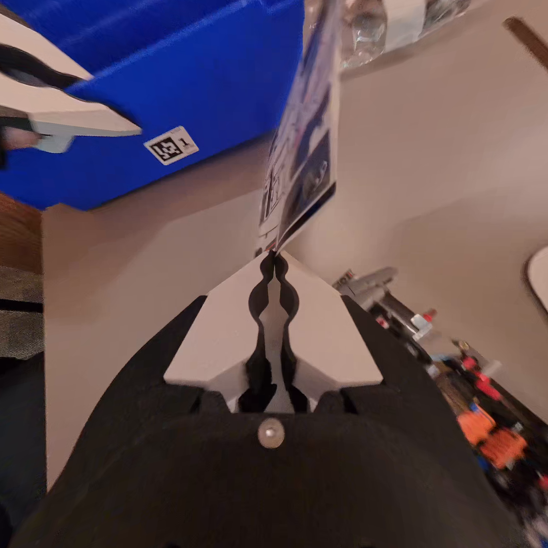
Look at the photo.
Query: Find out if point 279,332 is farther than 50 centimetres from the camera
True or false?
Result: False.
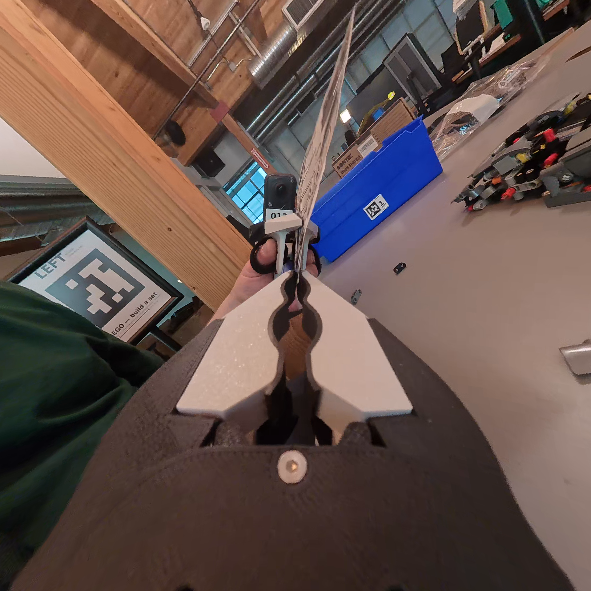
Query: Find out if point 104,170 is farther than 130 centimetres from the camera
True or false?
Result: False.
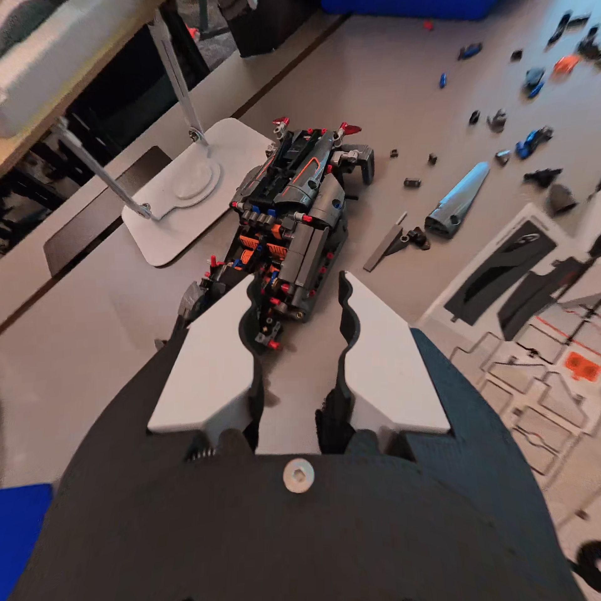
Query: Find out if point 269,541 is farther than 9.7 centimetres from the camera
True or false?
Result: False.
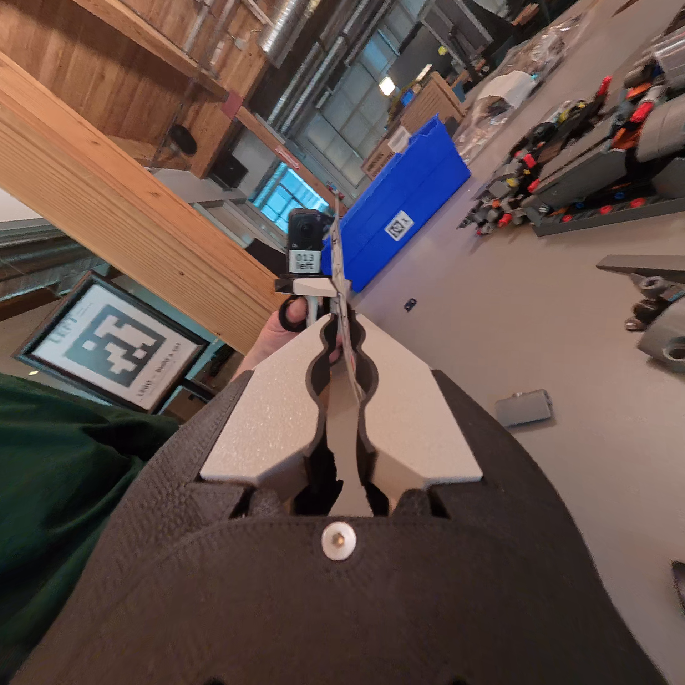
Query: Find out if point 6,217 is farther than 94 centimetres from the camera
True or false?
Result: True.
